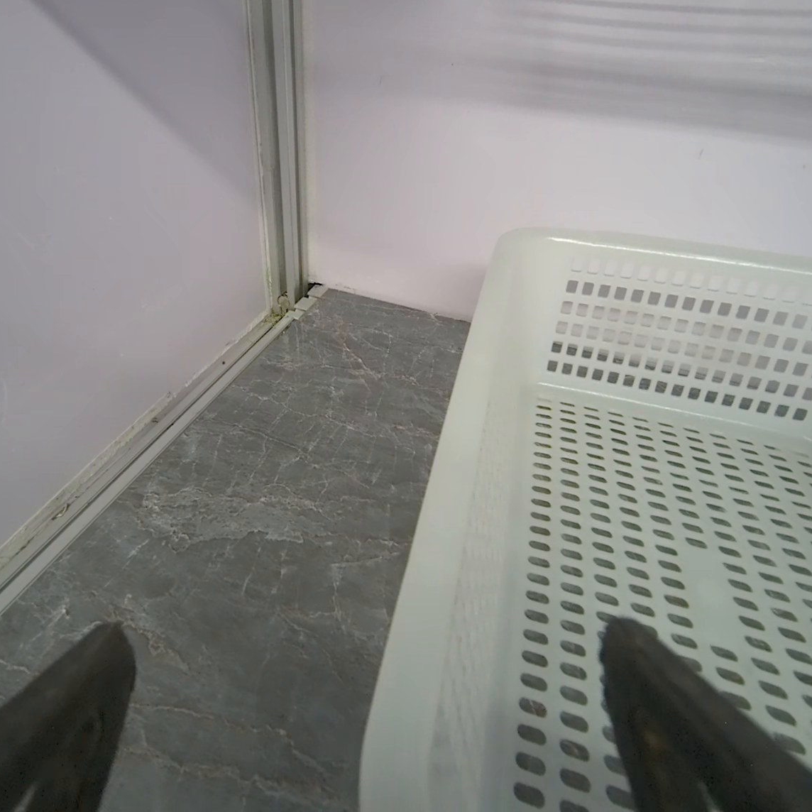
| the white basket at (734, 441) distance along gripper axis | 20.0 centimeters |
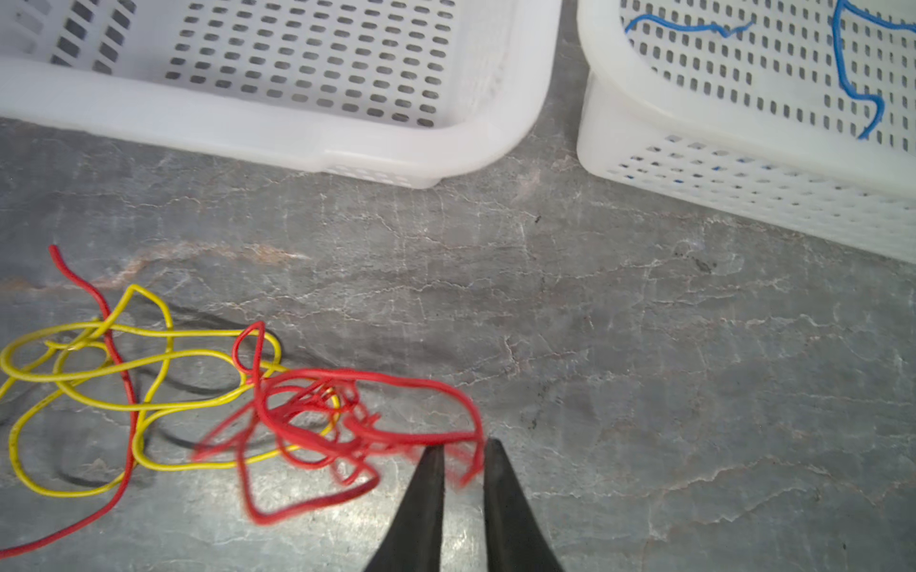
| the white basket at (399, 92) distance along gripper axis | 16.9 centimeters |
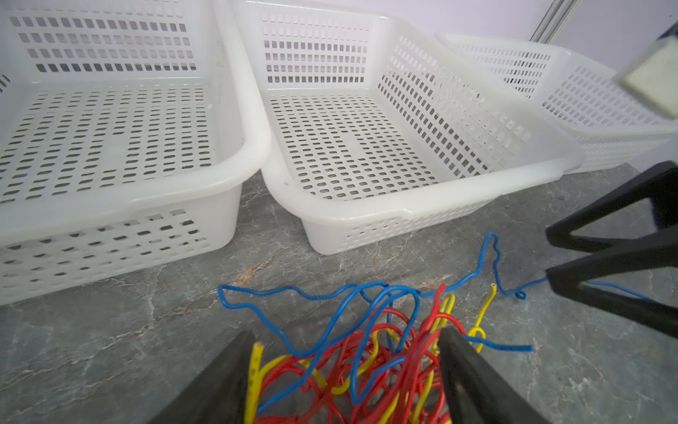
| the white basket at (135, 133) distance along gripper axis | 20.5 centimeters |
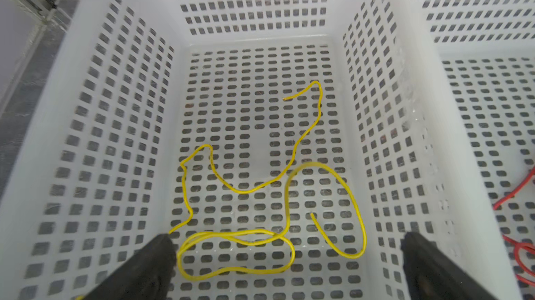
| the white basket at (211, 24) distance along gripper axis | 22.9 centimeters |
